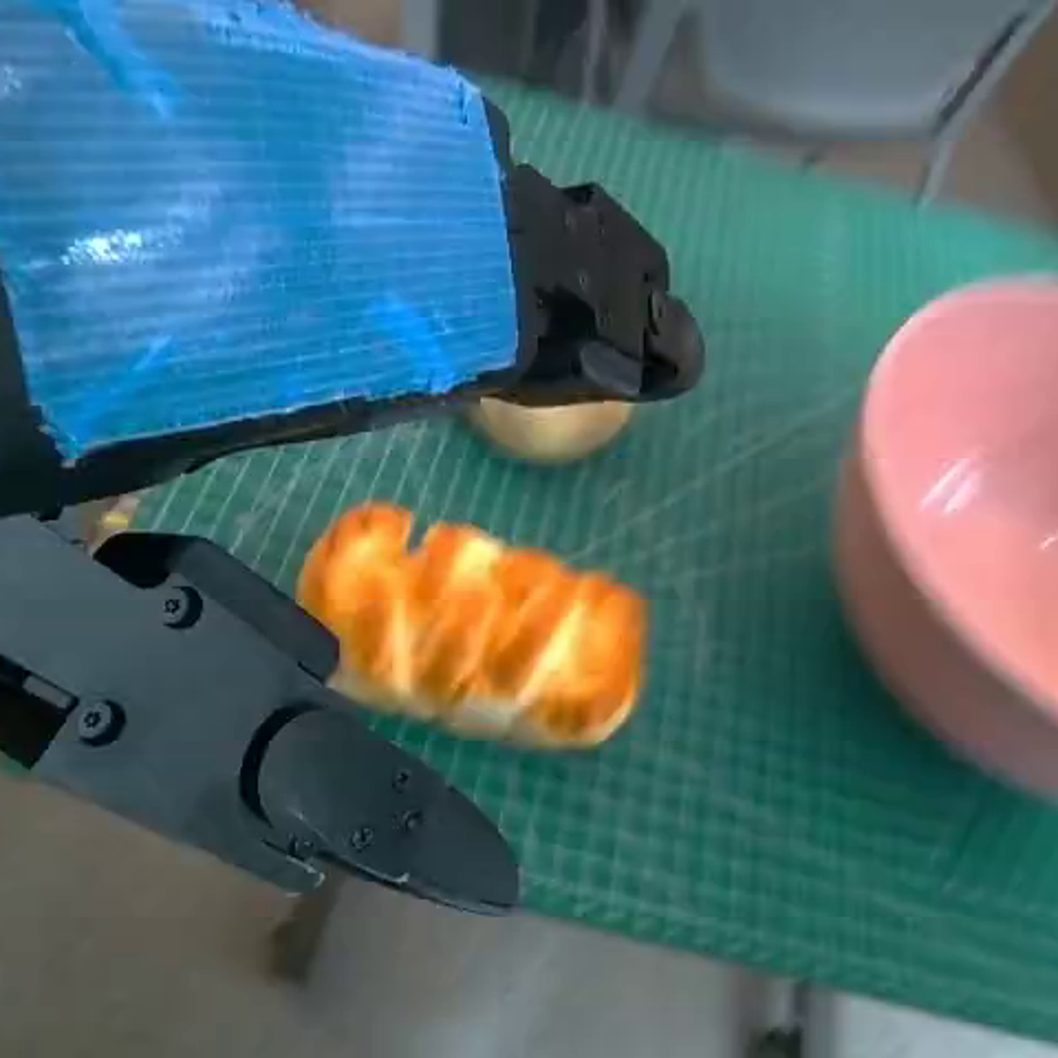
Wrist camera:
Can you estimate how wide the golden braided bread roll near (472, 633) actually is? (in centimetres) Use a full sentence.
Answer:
The estimated width of the golden braided bread roll near (472, 633) is 5.6cm.
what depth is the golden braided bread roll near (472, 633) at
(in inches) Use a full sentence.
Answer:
In camera coordinates, the golden braided bread roll near (472, 633) has a depth of 9.4in.
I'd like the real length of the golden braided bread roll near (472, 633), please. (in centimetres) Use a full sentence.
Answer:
At its longest, the golden braided bread roll near (472, 633) measures roughly 10.3cm.
